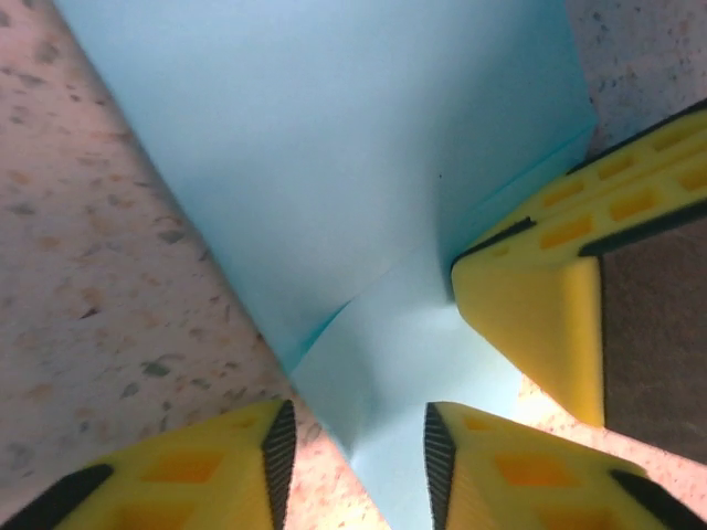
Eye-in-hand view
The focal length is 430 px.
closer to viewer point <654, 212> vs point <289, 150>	Point <654, 212>
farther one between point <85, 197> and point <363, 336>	Point <363, 336>
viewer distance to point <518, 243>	87 mm
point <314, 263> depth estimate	93 mm
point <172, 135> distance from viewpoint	78 mm
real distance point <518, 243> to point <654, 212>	26 mm
